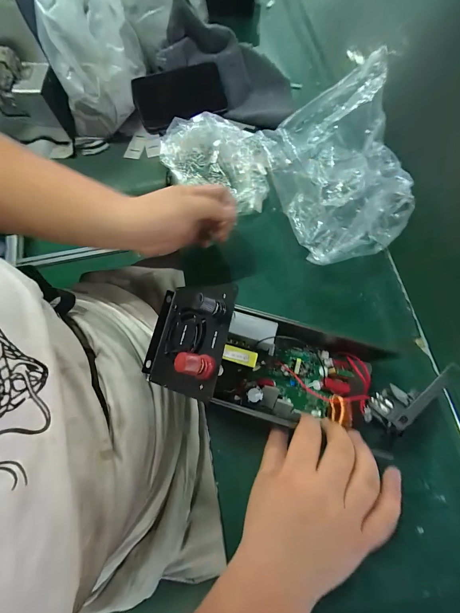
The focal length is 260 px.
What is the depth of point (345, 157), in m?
0.319
